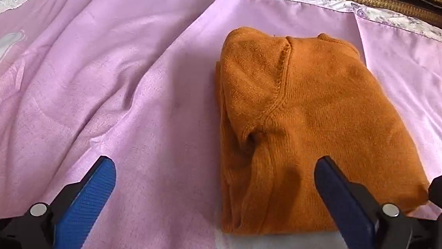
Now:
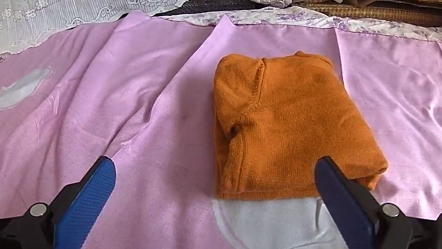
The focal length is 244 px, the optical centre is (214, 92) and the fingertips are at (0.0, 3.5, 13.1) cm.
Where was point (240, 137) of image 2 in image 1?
[265, 152]
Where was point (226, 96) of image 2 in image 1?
[240, 85]
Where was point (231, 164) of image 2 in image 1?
[255, 192]
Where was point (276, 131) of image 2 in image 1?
[311, 143]
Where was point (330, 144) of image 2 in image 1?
[381, 169]
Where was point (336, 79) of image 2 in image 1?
[371, 75]
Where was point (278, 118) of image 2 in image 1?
[312, 124]
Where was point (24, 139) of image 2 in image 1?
out of view
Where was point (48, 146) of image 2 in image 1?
[3, 134]
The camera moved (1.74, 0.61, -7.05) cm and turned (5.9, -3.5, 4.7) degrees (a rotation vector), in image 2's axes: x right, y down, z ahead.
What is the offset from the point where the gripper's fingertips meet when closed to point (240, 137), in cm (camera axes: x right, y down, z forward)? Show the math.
Same point in image 1: (265, 152)
Lens distortion: small
Without the rotation = (265, 152) rotated by (-5.9, 3.5, -4.7) degrees = (289, 175)
Disparity in x = 289 − 240 = 49 px
Pixels from centre = 289 − 214 = 75 px
Depth = (focal length × move right − pixels from centre × move ahead) / disparity = (244 × 1.74 − 75 × (-7.05)) / 49 = (424.56 − (-528.75)) / 49 = 953.31 / 49 = 19.5 cm
Right of the camera = (x − centre x) × depth / focal length = (240 − 214) × 19.5 / 244 = 2.1 cm
Down from the camera = (y − centre y) × depth / focal length = (137 − 92) × 19.5 / 244 = 3.6 cm
Offset = (right, down, depth) − fingertips = (2.1, 3.6, 19.5) − (0.0, 3.5, 13.1) = (2.1, 0.1, 6.4) cm
Would the fingertips close on that exact spot? no
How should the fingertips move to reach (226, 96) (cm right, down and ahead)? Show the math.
Same point in image 1: (240, 85)
Lens distortion: small
Without the rotation = (240, 85) rotated by (-5.9, 3.5, -4.7) degrees = (256, 107)
Disparity in x = 256 − 226 = 30 px
Pixels from centre = 256 − 214 = 42 px
Depth = (focal length × move right − pixels from centre × move ahead) / disparity = (244 × 1.74 − 42 × (-7.05)) / 30 = (424.56 − (-296.1)) / 30 = 720.66 / 30 = 24.0 cm
Right of the camera = (x − centre x) × depth / focal length = (226 − 214) × 24.0 / 244 = 1.2 cm
Down from the camera = (y − centre y) × depth / focal length = (96 − 92) × 24.0 / 244 = 0.4 cm
Offset = (right, down, depth) − fingertips = (1.2, 0.4, 24.0) − (0.0, 3.5, 13.1) = (1.2, -3.1, 10.9) cm
Would the fingertips close on that exact spot? no
